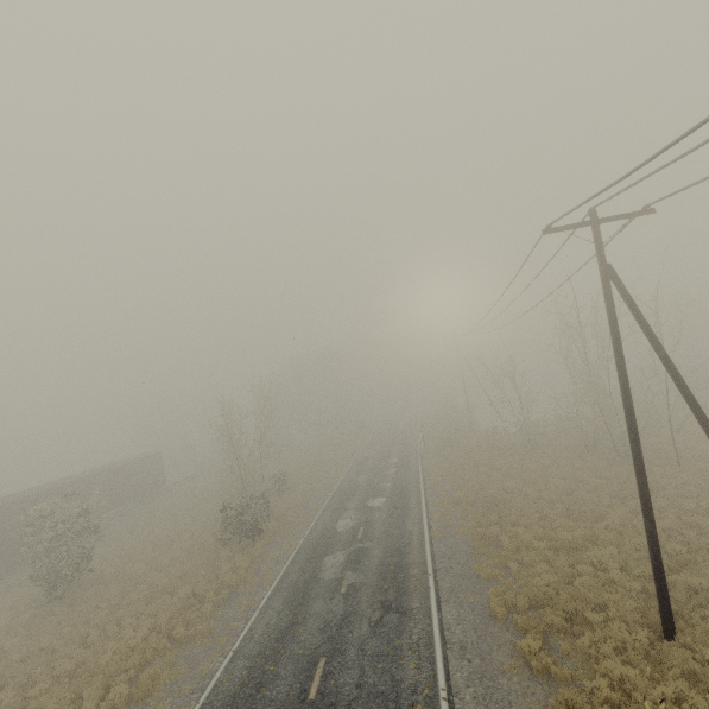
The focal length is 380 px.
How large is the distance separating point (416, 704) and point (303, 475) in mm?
29487

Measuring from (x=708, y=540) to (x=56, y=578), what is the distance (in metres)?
30.3

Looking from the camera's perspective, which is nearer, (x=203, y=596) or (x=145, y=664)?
(x=145, y=664)

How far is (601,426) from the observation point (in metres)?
26.6

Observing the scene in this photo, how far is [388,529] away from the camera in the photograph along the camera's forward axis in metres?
21.3

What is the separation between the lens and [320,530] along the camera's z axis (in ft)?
76.5

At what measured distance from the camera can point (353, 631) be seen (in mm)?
13255

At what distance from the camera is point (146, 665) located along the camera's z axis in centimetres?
1420

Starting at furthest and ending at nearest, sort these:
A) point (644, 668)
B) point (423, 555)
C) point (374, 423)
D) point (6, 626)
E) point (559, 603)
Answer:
point (374, 423) > point (6, 626) > point (423, 555) > point (559, 603) > point (644, 668)

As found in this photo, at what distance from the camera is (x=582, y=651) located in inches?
433

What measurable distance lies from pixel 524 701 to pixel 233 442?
2064 centimetres

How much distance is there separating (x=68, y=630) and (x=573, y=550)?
23.0 meters

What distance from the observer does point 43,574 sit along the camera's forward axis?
20493 mm

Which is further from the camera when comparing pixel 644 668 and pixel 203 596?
pixel 203 596

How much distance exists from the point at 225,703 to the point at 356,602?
210 inches

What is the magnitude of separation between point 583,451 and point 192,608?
2737 centimetres

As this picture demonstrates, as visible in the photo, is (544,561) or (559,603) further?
(544,561)

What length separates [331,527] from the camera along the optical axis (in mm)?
23236

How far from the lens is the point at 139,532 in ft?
101

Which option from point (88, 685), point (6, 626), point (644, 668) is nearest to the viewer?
point (644, 668)

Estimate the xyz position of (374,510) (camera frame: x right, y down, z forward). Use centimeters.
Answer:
(130, 1012, 2469)
